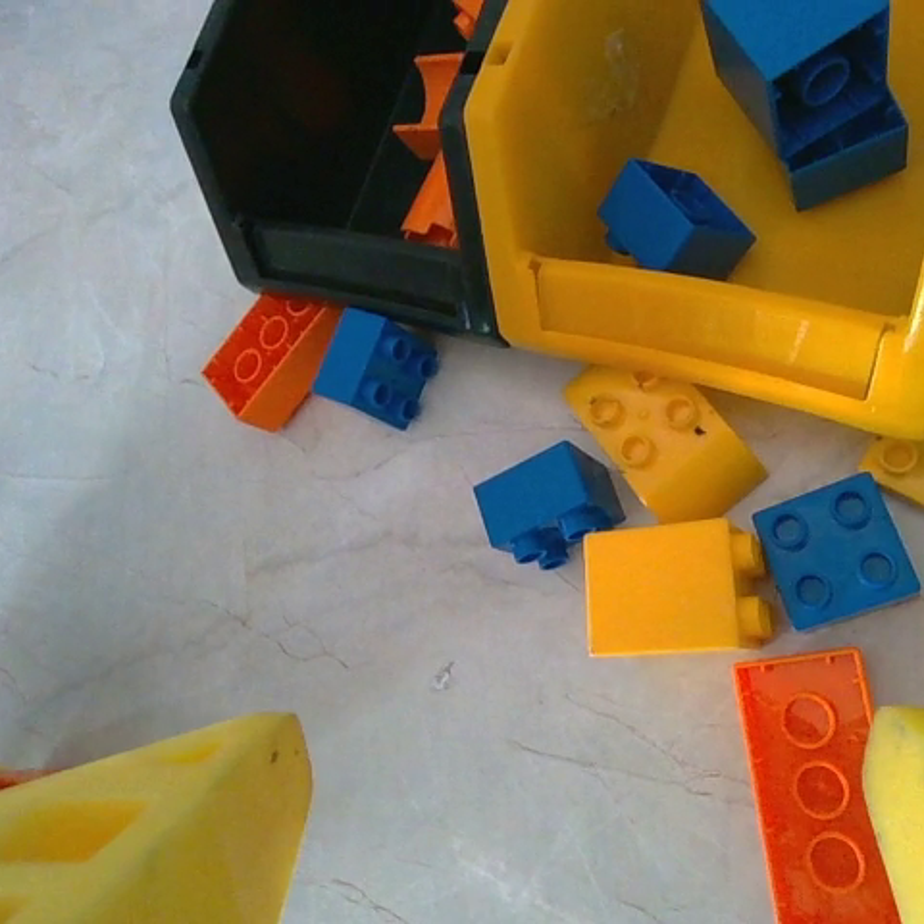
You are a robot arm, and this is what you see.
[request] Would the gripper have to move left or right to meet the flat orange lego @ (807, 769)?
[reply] right
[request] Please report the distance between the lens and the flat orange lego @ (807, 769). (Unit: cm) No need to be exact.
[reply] around 18 cm
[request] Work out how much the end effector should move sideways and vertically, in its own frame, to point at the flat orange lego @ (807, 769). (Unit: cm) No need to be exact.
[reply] 6 cm to the right / 7 cm down
